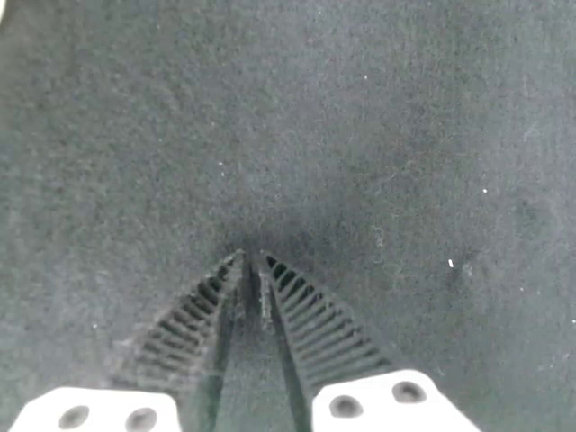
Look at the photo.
real distance the surface at (x=256, y=76) to the surface at (x=483, y=268) ... 10.7 centimeters
real distance the surface at (x=301, y=108) to the surface at (x=459, y=214) ... 6.9 centimeters
real distance the surface at (x=258, y=401) to the surface at (x=31, y=139) ... 10.5 centimeters
range to the surface at (x=301, y=108) ... 13.5 centimeters
farther from lens, the surface at (x=31, y=139) or the surface at (x=483, y=268) ... the surface at (x=483, y=268)
viewer distance to the surface at (x=423, y=84) ... 14.3 centimeters
camera range to the surface at (x=258, y=401) ... 13.1 centimeters
